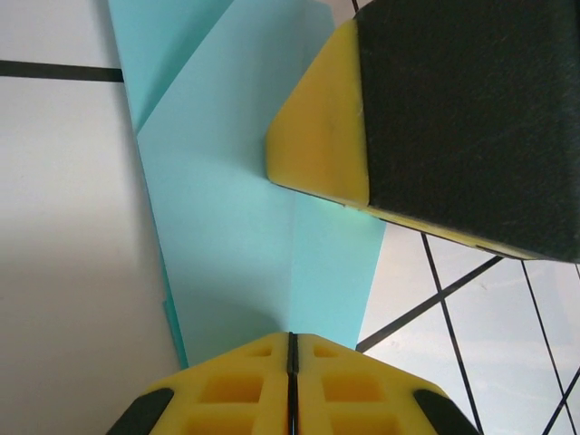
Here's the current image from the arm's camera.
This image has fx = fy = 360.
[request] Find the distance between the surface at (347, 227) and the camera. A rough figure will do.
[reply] Somewhere near 13 cm.
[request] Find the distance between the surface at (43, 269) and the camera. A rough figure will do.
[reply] Somewhere near 8 cm.
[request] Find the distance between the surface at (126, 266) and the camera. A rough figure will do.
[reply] Somewhere near 9 cm.
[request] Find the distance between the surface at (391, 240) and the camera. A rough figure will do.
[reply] Somewhere near 15 cm.
